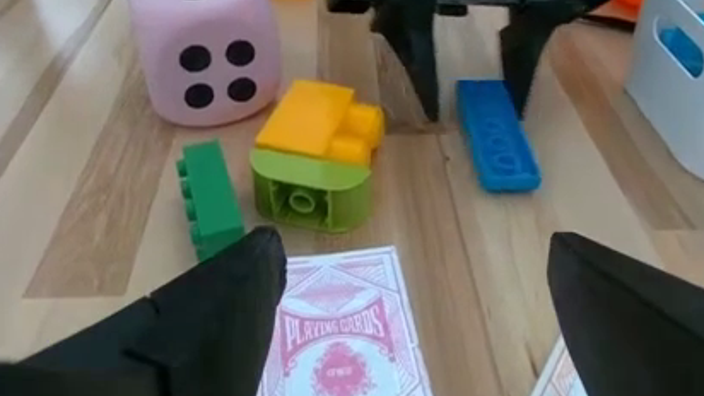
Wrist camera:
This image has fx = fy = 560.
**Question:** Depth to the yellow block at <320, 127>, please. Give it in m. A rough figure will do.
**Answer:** 0.30 m.

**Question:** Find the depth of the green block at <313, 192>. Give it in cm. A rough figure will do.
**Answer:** 28 cm.

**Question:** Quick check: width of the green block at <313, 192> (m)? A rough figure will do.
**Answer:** 0.04 m.

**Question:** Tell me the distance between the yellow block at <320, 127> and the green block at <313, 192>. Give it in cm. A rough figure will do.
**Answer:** 4 cm.

